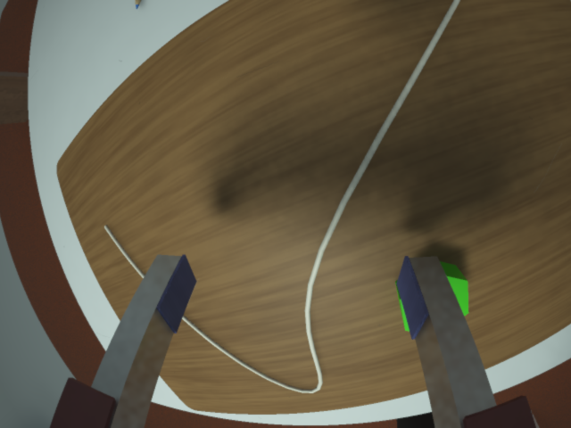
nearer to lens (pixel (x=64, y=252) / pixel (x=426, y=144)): Pixel (x=426, y=144).
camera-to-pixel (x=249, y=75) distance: 5.2 inches.
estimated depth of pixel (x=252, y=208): 6.0 inches.
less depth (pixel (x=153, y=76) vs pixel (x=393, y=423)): Pixel (x=153, y=76).
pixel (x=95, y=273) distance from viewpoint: 8.5 inches.
